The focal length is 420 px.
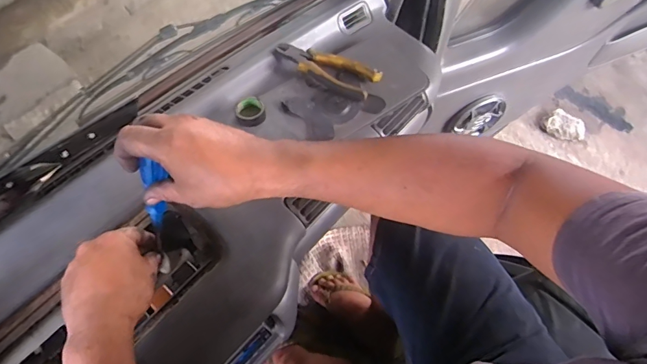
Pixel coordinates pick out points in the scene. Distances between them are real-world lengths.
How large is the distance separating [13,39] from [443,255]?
98.64 inches

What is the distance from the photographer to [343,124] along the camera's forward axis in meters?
0.57

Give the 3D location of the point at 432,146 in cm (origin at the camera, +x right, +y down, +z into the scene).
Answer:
(9.6, -3.1, 37.2)

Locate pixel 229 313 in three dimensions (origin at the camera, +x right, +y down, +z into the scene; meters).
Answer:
(-0.107, 0.149, 0.474)

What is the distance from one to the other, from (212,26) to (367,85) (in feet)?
0.90

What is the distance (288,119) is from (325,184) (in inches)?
8.66

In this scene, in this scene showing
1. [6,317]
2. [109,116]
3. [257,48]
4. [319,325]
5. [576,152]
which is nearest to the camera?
[6,317]

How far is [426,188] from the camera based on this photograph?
14.64 inches

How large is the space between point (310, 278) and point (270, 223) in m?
0.62

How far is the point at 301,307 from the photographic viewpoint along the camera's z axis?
3.501ft

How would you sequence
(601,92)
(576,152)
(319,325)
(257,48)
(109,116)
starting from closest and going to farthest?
1. (109,116)
2. (257,48)
3. (319,325)
4. (576,152)
5. (601,92)

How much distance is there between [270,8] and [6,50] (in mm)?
2112

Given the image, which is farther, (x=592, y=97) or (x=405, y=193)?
(x=592, y=97)

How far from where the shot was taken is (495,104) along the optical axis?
42.69 inches

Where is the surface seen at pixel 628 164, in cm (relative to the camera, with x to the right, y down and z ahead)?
(153.0, -8.6, 209.8)

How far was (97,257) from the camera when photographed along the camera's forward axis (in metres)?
0.43

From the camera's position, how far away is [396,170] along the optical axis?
370mm

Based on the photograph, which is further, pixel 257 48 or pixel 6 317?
pixel 257 48

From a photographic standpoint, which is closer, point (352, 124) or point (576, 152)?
point (352, 124)

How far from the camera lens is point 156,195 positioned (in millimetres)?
412

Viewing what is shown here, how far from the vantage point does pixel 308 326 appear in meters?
1.03

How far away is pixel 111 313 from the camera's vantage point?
40.4 cm

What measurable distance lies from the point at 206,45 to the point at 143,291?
16.16 inches
